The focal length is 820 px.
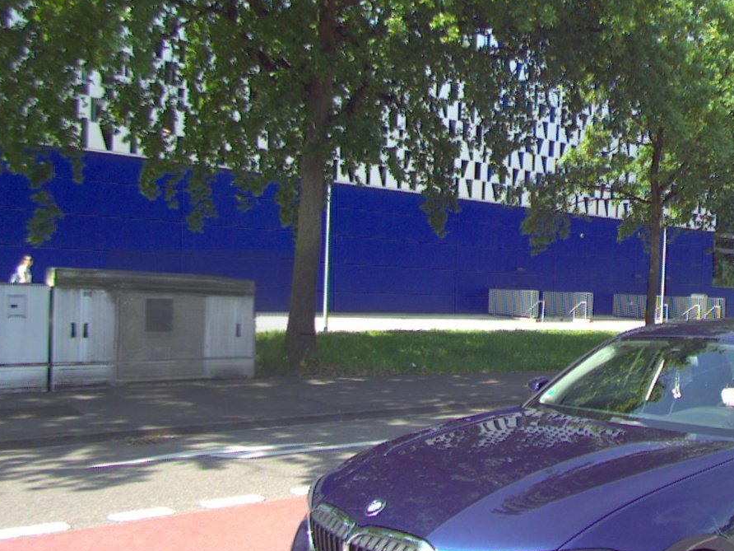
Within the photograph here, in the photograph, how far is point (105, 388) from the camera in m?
12.6

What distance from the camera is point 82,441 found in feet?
31.3

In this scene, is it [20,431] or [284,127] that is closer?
[20,431]

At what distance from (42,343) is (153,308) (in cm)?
155

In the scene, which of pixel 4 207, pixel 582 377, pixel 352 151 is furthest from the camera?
pixel 4 207

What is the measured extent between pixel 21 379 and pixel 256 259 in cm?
1772

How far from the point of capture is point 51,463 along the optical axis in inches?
322

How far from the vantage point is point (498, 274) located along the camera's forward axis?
3537 centimetres

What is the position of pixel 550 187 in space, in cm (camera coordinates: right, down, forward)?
(485, -224, 2104)

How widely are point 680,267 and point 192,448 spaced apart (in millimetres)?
37932

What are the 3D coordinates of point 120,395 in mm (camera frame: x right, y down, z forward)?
(-3369, 1634, 12143)

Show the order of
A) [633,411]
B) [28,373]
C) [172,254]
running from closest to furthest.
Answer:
[633,411]
[28,373]
[172,254]

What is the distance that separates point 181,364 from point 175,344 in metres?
0.30

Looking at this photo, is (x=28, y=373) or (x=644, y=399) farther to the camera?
(x=28, y=373)

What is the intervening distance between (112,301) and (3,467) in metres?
4.90

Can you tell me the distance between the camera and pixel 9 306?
12.1 meters

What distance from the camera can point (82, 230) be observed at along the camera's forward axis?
27.0 metres

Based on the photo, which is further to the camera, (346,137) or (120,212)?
(120,212)

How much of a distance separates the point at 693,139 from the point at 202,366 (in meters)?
12.4

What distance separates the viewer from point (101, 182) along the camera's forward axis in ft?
89.3

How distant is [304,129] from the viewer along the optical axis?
50.4 ft

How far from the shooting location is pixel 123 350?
12810 mm

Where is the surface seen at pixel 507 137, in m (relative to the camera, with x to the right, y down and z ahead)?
(3.18, -3.00, 18.24)
